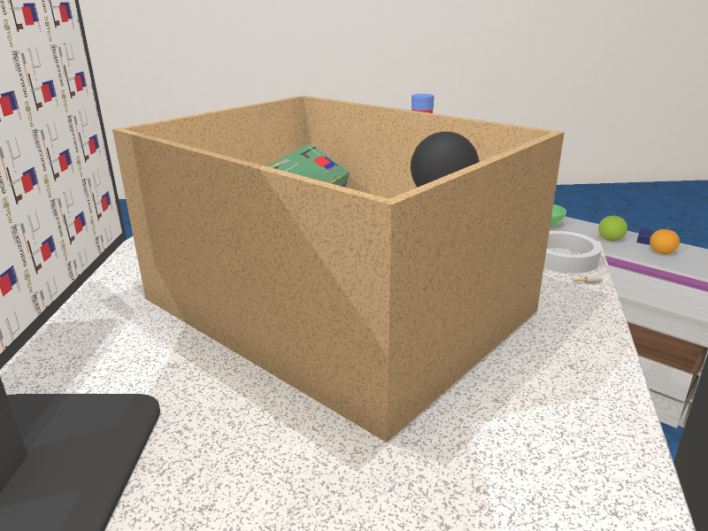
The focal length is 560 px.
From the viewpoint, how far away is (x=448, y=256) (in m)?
0.481

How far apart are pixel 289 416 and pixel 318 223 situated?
7.51 inches

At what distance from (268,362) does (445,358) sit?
0.595 ft

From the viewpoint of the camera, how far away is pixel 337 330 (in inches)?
19.12

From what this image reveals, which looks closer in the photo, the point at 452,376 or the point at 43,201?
the point at 43,201

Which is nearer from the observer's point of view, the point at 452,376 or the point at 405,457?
the point at 405,457

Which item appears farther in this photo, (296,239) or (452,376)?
(452,376)

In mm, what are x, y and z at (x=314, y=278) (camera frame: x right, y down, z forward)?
(-34, 11, 483)

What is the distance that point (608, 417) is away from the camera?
519 millimetres

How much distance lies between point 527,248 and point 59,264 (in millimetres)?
465

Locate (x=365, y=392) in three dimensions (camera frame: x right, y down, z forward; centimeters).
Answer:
(1.0, 11.1, 48.9)

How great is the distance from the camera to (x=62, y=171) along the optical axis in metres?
0.507

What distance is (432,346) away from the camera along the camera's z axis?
0.506 meters

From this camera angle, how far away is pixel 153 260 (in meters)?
0.678

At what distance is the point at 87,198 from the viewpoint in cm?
55.2

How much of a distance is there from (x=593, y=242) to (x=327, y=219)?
1.737ft

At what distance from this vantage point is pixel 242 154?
0.772 m
